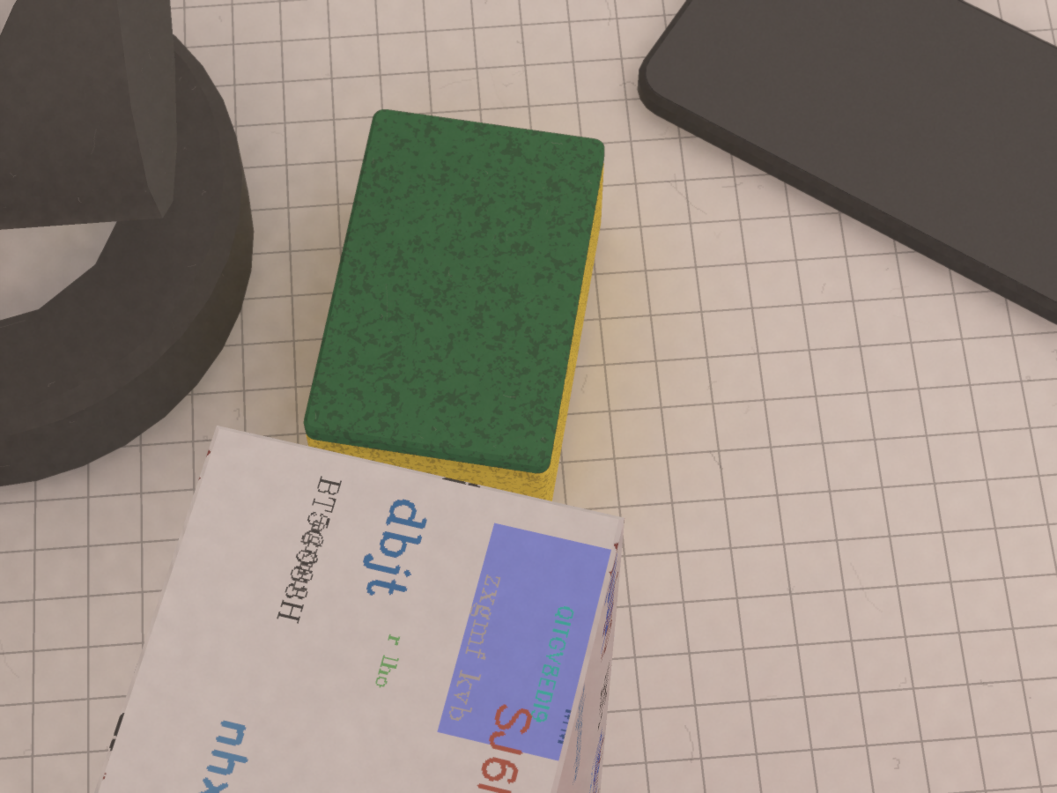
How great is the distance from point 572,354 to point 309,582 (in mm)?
197

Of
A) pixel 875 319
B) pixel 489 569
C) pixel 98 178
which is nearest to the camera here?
pixel 489 569

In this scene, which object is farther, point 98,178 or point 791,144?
point 791,144

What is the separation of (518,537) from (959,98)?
0.278 m

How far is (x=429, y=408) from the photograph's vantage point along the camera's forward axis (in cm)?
54.4

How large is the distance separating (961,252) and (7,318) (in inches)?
9.22

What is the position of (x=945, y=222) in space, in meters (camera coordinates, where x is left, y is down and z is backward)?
(-0.105, -0.044, -0.599)

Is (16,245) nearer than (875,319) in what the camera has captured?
Yes

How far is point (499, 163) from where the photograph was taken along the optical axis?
22.53 inches

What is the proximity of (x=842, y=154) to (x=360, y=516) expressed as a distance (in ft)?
0.860

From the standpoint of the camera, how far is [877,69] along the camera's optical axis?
2.031ft

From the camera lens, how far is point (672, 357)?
0.592m

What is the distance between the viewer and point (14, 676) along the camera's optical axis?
21.93 inches

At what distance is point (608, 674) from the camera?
1.456ft

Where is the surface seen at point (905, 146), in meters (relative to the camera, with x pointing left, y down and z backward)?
(-0.096, -0.064, -0.609)

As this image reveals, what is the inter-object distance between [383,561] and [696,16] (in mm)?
285

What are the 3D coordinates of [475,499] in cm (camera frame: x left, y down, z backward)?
(0.9, 1.7, -38.4)

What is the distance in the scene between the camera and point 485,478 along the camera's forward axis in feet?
1.805

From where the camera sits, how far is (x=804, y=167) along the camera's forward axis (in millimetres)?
606

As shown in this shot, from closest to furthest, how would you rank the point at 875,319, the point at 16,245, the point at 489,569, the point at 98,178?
the point at 489,569, the point at 98,178, the point at 16,245, the point at 875,319

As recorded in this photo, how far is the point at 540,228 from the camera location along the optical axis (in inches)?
22.22

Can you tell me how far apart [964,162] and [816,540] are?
0.109m

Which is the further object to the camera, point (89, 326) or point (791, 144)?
point (791, 144)
